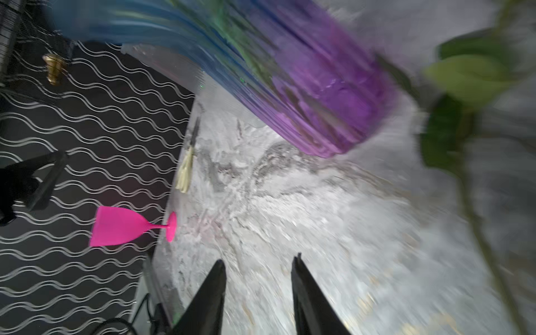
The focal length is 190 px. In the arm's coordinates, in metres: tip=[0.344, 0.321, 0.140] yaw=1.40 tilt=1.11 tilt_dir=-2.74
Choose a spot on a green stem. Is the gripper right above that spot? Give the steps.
Green stem: at (475, 221)
Going straight down, the gripper lands at: (357, 256)
Error right in the image ≈ 0.081 m
Error up in the image ≈ 0.023 m
Image right, in the arm's axes = (cos(yaw), sin(yaw)) = (cos(1.40), sin(1.40)) = (0.170, 0.985)
Image up, in the arm's axes = (-sin(yaw), cos(yaw)) = (-0.985, 0.170)
Move = error right · image right + error up · image up = 0.081 · (0.170, 0.985) + 0.023 · (-0.985, 0.170) = (-0.009, 0.084) m
Goal = tip + move = (0.344, 0.321) + (-0.009, 0.084) = (0.335, 0.405) m
Distance to move = √((-0.009)² + 0.084²) = 0.084 m
Lined up (within 0.02 m)? 0.084 ≥ 0.02, so no
